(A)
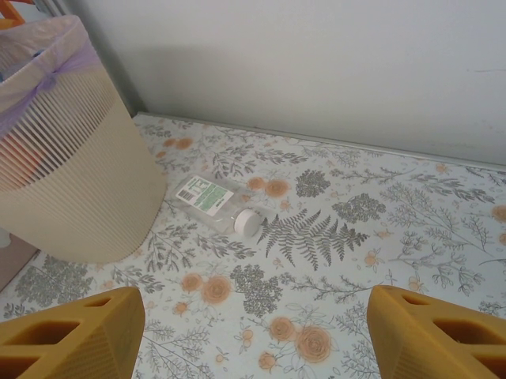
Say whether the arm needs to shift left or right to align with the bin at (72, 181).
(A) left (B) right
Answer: (A)
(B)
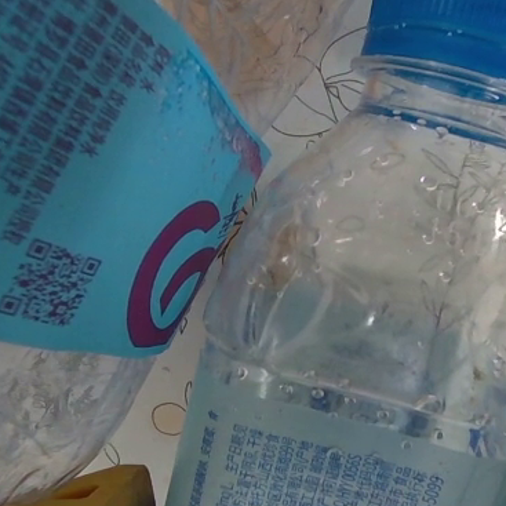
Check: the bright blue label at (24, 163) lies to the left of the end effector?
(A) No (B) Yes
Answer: (B)
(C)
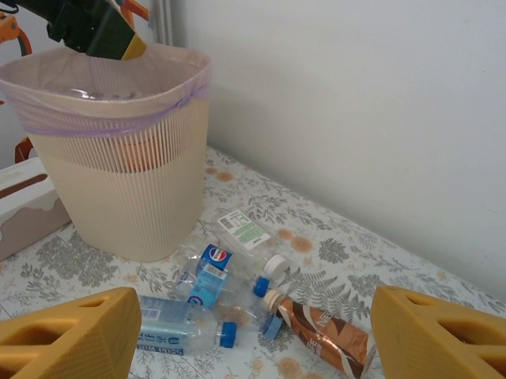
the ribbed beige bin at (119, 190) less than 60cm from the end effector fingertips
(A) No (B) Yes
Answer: (B)
